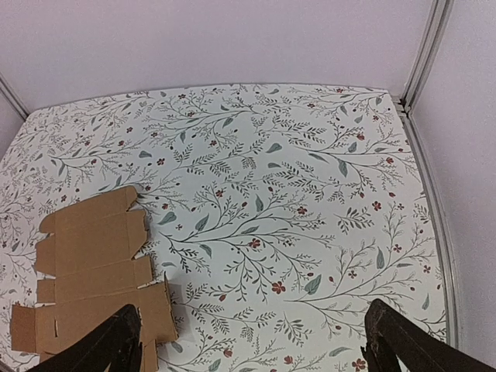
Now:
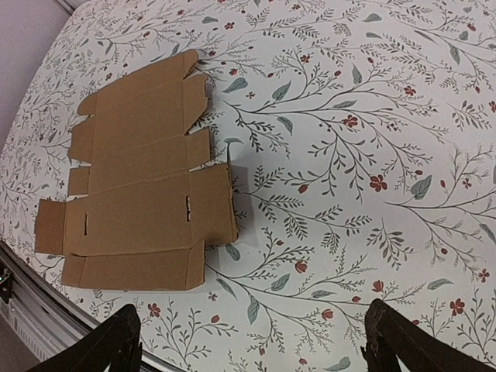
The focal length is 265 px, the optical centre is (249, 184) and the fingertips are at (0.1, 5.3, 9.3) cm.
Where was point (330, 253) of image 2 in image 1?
[248, 341]
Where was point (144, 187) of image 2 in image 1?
[103, 299]
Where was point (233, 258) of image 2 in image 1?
[178, 351]
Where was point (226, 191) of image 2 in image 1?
[166, 304]
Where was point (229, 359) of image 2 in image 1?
out of view
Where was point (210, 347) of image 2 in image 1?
out of view
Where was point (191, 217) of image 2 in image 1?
[143, 323]
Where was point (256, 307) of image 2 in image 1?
out of view
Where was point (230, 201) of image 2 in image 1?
[170, 312]
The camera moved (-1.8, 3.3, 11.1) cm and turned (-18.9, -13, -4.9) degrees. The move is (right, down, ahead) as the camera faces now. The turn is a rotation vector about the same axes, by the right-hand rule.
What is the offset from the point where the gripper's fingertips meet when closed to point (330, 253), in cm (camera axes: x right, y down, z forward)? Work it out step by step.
Match in image 1: (248, 341)
Lens distortion: too large to triangulate
Depth ≈ 24.7 cm
Right of the camera ≈ 8.0 cm
Down from the camera ≈ 6.8 cm
From the fingertips = (right, down, depth) − fingertips = (8.0, 6.8, 24.7) − (0.1, 5.3, 9.3) = (7.9, 1.5, 15.4) cm
Is that point where the fingertips would close? no
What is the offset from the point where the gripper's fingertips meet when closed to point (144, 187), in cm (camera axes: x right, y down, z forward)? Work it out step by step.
Match in image 1: (103, 299)
Lens distortion: too large to triangulate
Depth ≈ 32.0 cm
Right of the camera ≈ -13.3 cm
Down from the camera ≈ 0.3 cm
From the fingertips = (right, down, depth) − fingertips = (-13.3, 0.3, 32.0) − (0.1, 5.3, 9.3) = (-13.4, -5.0, 22.7) cm
Is that point where the fingertips would close? no
